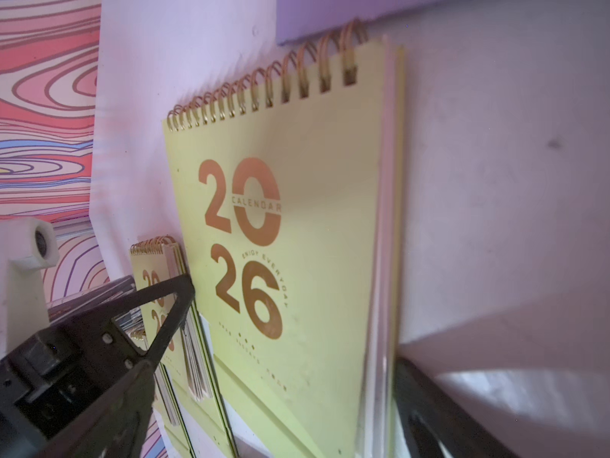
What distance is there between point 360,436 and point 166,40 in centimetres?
22.8

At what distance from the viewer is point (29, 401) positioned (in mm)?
119

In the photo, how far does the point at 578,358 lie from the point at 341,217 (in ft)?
0.214

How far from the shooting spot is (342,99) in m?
0.081

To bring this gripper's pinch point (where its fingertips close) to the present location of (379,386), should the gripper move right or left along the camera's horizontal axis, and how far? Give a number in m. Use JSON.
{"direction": "right", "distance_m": 0.037}

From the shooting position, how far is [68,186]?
18.59 inches

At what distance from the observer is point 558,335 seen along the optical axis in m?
0.071

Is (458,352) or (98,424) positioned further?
(458,352)

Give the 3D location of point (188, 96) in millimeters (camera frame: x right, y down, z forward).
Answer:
(-74, -78, 154)

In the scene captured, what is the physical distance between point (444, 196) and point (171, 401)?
45.5 centimetres

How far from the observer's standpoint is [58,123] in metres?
0.331

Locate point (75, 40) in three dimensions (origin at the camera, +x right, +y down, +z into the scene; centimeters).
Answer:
(-24.9, -19.1, 25.0)

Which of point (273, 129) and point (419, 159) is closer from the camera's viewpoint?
point (419, 159)

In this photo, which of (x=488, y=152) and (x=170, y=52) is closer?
(x=488, y=152)

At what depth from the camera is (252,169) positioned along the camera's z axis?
11.4 centimetres

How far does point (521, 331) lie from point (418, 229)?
0.114ft

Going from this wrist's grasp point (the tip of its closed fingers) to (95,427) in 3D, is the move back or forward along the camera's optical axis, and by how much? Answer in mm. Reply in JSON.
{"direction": "back", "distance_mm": 34}

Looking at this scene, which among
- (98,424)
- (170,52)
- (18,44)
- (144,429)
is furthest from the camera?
(18,44)

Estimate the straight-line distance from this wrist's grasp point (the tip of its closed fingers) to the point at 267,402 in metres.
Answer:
0.090

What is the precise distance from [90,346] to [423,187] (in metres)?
0.202

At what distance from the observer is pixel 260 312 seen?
0.452ft

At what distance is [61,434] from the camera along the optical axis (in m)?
0.057

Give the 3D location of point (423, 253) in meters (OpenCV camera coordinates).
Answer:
(0.037, 0.007, 0.087)

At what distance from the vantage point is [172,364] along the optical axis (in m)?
0.262

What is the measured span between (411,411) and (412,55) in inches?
3.95

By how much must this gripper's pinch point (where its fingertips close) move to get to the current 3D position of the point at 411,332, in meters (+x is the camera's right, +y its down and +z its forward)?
(0.048, -0.017, 0.001)

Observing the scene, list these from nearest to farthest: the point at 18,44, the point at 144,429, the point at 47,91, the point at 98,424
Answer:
the point at 98,424 < the point at 144,429 < the point at 18,44 < the point at 47,91
